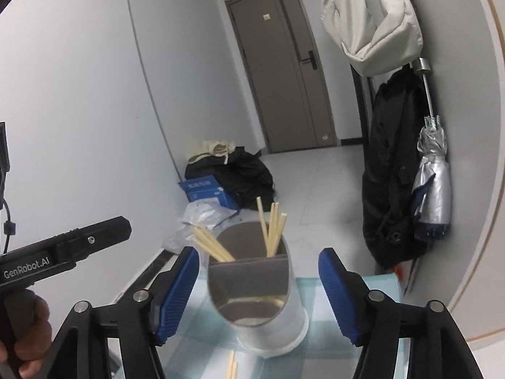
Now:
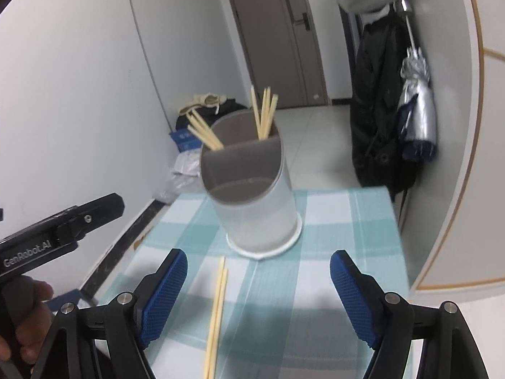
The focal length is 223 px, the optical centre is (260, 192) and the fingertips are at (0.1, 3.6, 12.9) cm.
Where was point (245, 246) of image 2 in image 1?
[253, 344]
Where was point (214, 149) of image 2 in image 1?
[222, 261]
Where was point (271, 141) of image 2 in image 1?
[278, 260]
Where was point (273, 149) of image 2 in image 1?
[281, 268]
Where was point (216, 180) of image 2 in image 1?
[225, 292]
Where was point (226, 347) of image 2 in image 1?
out of view
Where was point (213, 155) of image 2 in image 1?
[220, 268]
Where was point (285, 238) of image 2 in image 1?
[292, 338]
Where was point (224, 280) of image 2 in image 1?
[233, 372]
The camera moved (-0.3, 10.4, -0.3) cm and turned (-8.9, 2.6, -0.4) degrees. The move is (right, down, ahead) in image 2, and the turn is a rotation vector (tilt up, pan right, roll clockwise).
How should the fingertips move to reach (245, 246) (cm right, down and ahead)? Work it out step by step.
Match in image 1: (253, 344)
Lens distortion: too large to triangulate
Estimated depth ≈ 29.6 cm
Right of the camera = (x − centre x) × depth / focal length = (245 − 260) × 29.6 / 223 = -2.0 cm
Down from the camera = (y − centre y) × depth / focal length = (246 − 192) × 29.6 / 223 = 7.2 cm
From the fingertips = (right, down, depth) − fingertips = (-2.0, 7.2, 29.6) − (0.1, 3.6, 12.9) = (-2.1, 3.6, 16.7) cm
Between the fingers? no
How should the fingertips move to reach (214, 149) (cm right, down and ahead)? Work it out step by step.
Match in image 1: (222, 261)
Lens distortion: small
With the camera's turn undone = (222, 261) rotated by (8.9, -2.6, 0.4) degrees = (213, 225)
Parallax in y = 225 − 149 = 76 px
Pixels from centre = 225 − 192 = 33 px
Depth = (focal length × move down − pixels from centre × move ahead) / parallax = (223 × 10.4 − 33 × (-0.3)) / 76 = (2319.2 − (-9.9)) / 76 = 2329.1 / 76 = 30.6 cm
Right of the camera ≈ -6.5 cm
Down from the camera ≈ -6.1 cm
From the fingertips = (right, down, depth) − fingertips = (-6.5, -6.1, 30.6) − (0.1, 3.6, 12.9) = (-6.6, -9.7, 17.7) cm
Between the fingers? no
